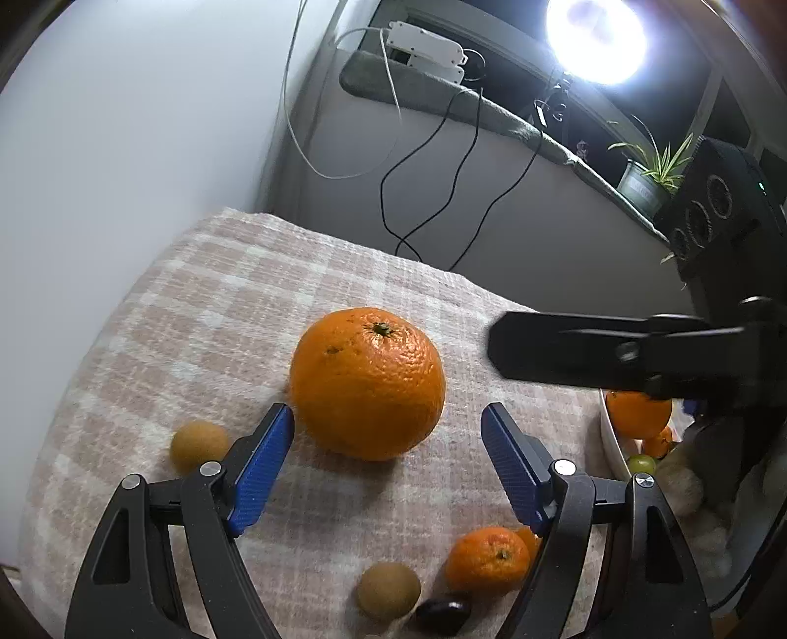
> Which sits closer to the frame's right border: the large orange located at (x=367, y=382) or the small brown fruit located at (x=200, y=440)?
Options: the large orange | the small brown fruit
the large orange
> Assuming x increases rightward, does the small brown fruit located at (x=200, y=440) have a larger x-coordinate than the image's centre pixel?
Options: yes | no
no
